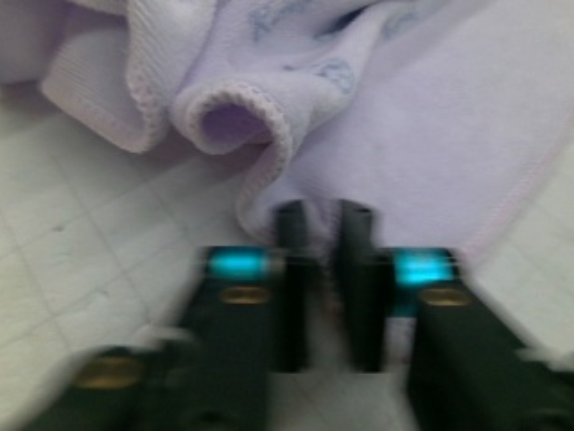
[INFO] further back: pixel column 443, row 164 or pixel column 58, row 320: pixel column 443, row 164
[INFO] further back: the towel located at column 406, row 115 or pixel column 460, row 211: the towel located at column 406, row 115
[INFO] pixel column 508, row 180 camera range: 0.122 meters
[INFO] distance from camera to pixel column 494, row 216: 0.113 meters
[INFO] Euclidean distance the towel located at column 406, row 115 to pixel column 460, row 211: 0.041 meters
